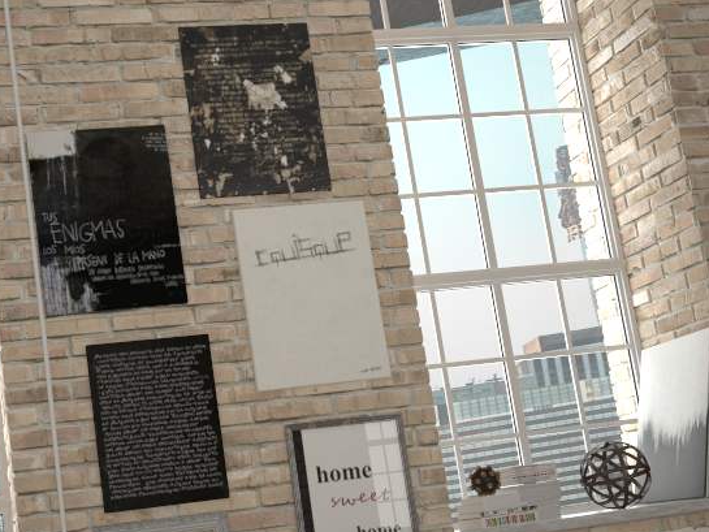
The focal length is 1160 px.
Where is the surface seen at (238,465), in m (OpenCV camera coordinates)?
(-0.47, 0.81, 4.67)

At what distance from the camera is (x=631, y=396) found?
6.08m

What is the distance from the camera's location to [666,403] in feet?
18.8

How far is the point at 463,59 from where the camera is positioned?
6281mm

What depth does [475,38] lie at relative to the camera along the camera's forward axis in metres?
6.31

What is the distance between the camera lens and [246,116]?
5.06 meters

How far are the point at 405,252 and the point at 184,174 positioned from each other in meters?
1.02

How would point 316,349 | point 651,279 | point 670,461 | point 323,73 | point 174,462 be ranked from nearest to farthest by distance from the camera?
1. point 174,462
2. point 316,349
3. point 323,73
4. point 670,461
5. point 651,279

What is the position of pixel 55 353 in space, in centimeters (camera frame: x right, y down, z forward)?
(-120, 35, 456)

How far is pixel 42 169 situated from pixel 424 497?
2098mm

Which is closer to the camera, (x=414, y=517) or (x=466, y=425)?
(x=414, y=517)

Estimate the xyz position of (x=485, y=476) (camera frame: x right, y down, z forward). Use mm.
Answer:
(571, 925, 5128)

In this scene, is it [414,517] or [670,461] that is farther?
[670,461]

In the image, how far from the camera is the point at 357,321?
4951 mm

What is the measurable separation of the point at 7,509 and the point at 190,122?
1.88 m

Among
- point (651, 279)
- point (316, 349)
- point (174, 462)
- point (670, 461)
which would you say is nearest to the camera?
point (174, 462)

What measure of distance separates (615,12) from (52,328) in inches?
131

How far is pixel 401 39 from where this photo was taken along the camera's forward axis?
617 cm

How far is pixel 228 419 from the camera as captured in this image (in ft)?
15.4

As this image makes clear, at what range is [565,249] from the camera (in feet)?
20.3

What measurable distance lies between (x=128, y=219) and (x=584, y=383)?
8.41 feet

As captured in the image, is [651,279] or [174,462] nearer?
[174,462]

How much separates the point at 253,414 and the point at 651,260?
2334 millimetres
